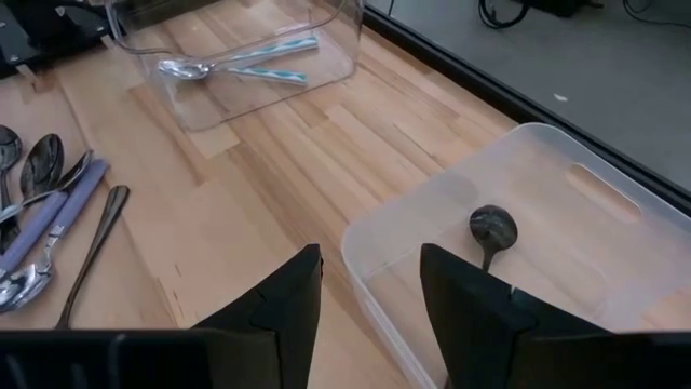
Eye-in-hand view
How far left or right should I steer the arm to line up with the spoon @ [492, 223]? Tell me briefly. Answer: Close to 118 millimeters right.
How far left or right should I steer the arm to line up with the handle @ [119, 195]? Tell me briefly. Answer: Close to 232 millimeters left.
What's the forward offset of the spoon @ [492, 223] from the fingertips along the tool axis? Tell me briefly. Answer: Roughly 176 millimeters ahead of the tips.
would 500 millimeters of forward travel leave the gripper short of the handle @ [119, 195]
Yes or no? Answer: No.
